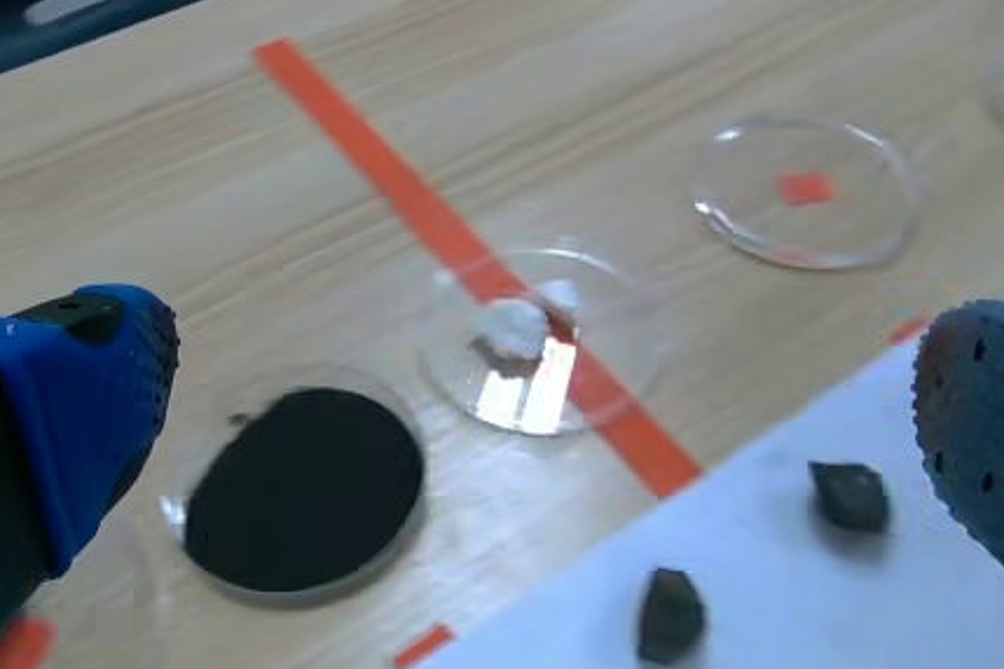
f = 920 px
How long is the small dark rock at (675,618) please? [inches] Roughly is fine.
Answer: 1
